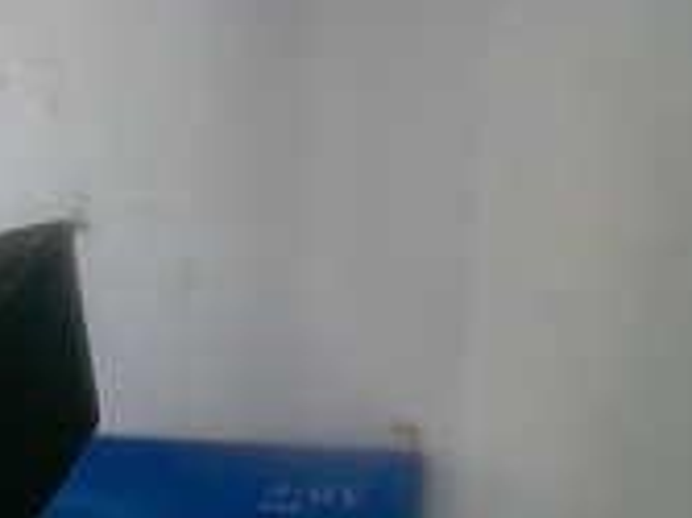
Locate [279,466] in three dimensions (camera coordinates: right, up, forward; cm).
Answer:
(-2.2, -7.3, 32.6)

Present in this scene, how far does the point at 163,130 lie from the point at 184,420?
0.357ft

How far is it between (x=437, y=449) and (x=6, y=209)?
0.564 ft

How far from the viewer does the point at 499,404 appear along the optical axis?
1.047 feet

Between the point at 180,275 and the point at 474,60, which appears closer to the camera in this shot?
the point at 474,60

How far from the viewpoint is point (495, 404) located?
1.048ft

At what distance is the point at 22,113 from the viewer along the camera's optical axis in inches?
11.96

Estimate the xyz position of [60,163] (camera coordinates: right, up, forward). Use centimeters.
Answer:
(-9.4, 3.2, 30.8)

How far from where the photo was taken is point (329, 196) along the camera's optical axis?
29.9cm

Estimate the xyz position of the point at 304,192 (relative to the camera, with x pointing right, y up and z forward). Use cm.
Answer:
(-1.3, 2.2, 30.0)

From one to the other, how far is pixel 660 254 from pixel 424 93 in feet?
0.31

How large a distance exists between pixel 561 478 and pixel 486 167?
0.12 metres

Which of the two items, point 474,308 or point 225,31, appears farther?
point 474,308

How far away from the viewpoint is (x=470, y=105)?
0.922ft

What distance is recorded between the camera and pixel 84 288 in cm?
32.5

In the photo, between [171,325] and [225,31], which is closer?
[225,31]

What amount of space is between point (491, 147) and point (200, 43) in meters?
0.10

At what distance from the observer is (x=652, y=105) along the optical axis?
0.27 meters

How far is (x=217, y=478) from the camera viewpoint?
0.32 meters

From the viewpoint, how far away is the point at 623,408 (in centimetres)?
31.3

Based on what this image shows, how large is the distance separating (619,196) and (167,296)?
158 mm
